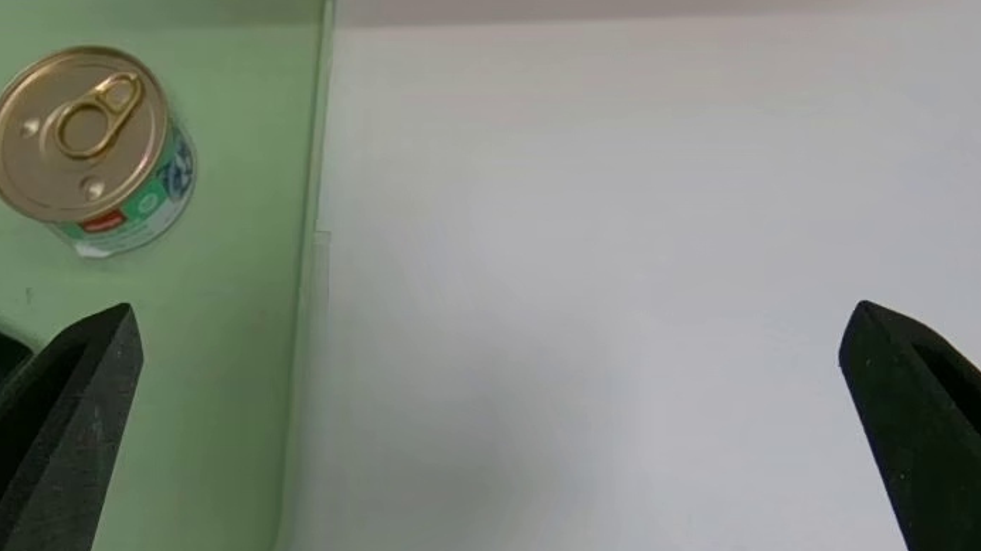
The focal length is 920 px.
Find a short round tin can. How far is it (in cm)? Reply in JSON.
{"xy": [90, 152], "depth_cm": 31.0}
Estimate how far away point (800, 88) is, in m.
0.322
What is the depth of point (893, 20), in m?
0.325
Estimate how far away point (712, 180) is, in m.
0.317
